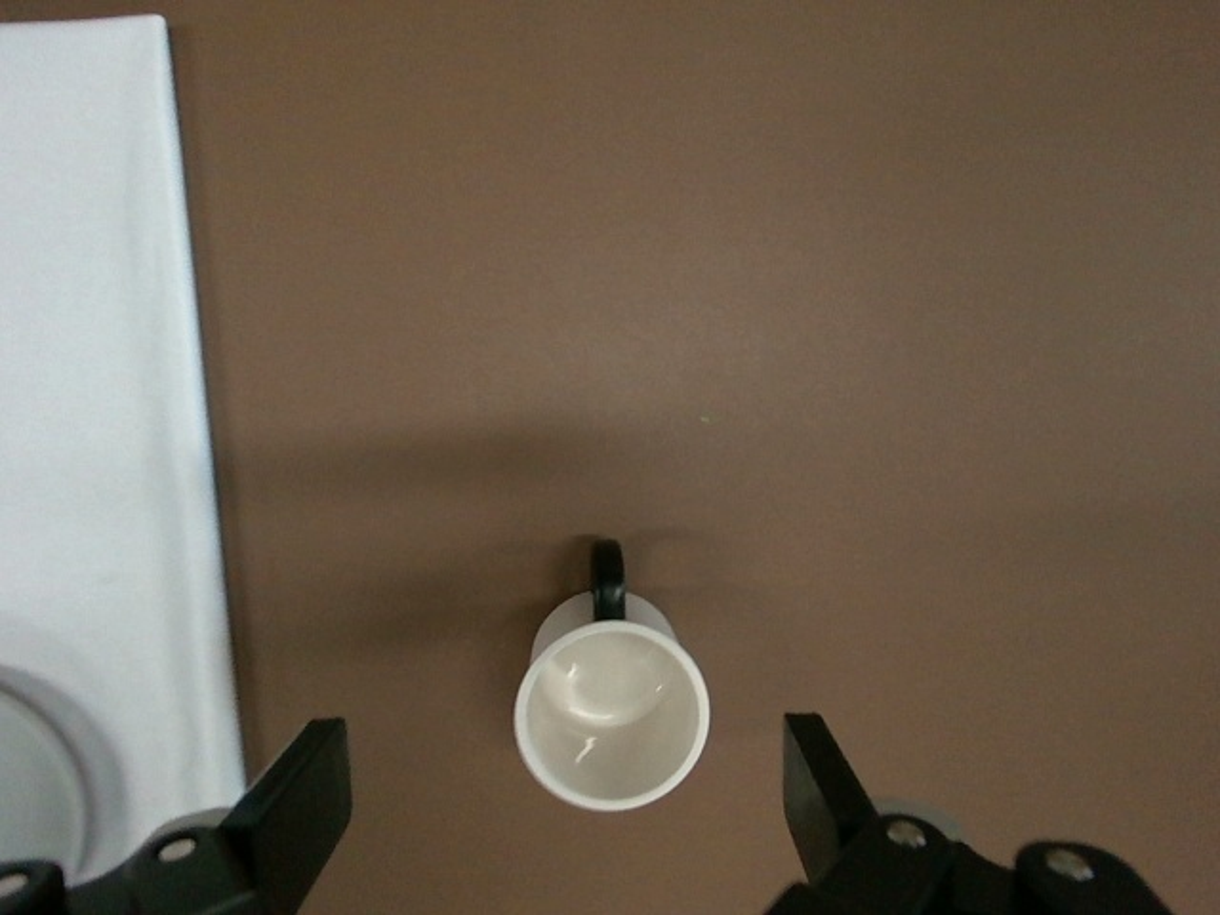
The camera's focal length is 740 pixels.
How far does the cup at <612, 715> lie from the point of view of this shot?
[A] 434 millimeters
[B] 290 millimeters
A

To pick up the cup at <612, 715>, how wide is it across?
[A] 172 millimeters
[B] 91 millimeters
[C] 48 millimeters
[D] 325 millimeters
B

